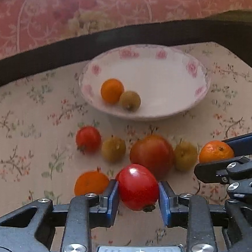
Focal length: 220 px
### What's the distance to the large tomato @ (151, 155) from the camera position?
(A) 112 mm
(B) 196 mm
B

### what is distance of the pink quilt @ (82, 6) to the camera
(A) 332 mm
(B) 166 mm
A

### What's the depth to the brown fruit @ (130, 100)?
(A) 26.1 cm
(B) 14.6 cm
A

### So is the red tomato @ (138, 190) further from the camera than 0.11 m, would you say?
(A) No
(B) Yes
B

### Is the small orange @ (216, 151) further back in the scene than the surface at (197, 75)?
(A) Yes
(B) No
B

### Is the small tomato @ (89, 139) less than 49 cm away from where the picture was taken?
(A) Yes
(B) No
A

